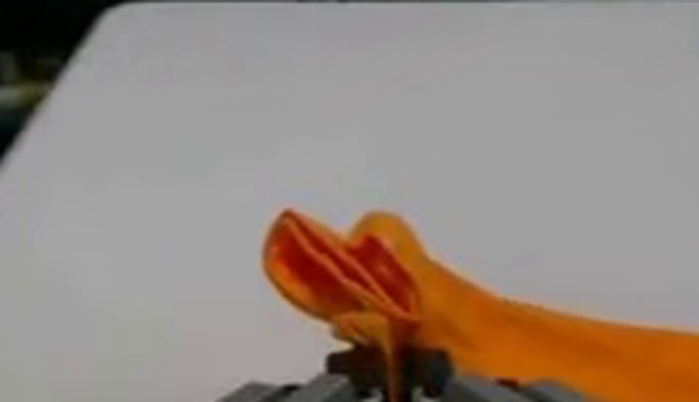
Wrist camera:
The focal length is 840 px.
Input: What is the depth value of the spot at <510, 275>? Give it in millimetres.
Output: 368
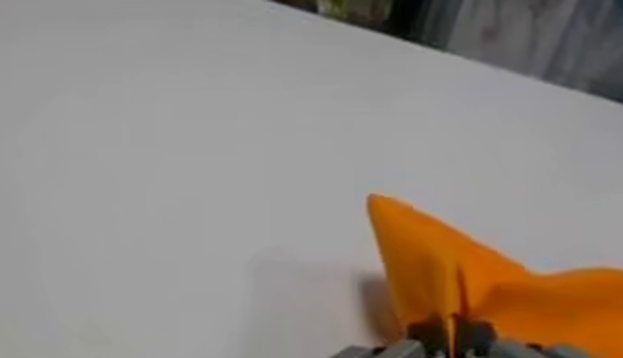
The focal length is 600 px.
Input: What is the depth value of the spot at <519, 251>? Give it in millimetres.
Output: 340
